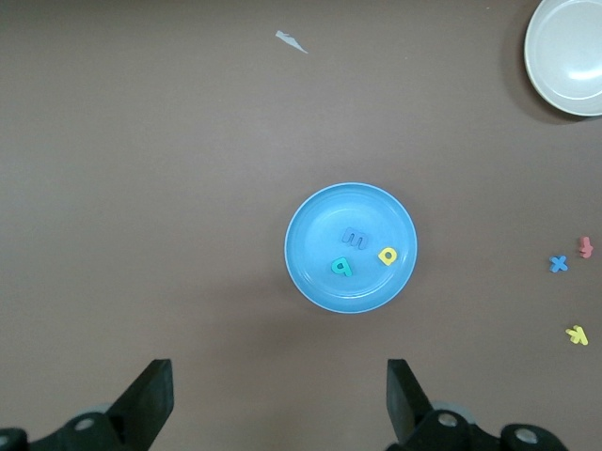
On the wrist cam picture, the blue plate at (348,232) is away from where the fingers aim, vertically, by 0.9 in up.
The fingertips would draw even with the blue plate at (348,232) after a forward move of 15.6 in.
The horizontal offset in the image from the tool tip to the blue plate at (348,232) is 3.0 in to the right.
